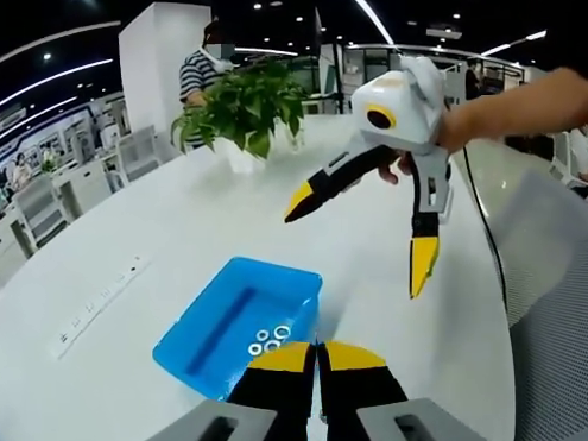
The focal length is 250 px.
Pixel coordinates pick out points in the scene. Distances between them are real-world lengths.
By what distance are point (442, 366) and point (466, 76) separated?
6056 mm

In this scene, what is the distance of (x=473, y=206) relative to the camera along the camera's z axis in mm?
445

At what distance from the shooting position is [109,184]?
204.5cm

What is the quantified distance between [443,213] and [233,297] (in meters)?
0.26

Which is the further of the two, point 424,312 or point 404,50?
point 404,50

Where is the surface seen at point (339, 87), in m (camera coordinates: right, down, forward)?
(0.345, -1.084, 1.812)

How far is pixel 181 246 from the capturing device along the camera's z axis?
0.45 meters

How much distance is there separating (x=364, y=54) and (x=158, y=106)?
191.07 inches

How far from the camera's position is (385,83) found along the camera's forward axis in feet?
0.58

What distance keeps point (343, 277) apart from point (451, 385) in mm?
201

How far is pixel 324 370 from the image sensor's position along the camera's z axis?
0.274 ft

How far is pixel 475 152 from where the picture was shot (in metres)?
3.25

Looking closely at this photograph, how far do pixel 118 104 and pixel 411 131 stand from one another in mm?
5392

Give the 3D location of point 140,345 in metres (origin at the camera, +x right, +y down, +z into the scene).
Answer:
(-0.206, 0.159, 0.255)

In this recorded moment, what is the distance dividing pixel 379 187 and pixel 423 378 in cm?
45.5

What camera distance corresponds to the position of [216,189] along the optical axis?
672 millimetres

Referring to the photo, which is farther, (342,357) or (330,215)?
(330,215)

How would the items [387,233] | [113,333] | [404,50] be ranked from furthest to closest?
[404,50] → [387,233] → [113,333]

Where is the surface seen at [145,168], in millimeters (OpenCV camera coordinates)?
(-1494, -529, 2165)

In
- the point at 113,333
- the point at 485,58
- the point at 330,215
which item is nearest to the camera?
the point at 113,333

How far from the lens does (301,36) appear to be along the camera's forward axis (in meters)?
4.00

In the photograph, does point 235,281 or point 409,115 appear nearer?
point 409,115

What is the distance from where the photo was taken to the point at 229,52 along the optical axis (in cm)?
132.1
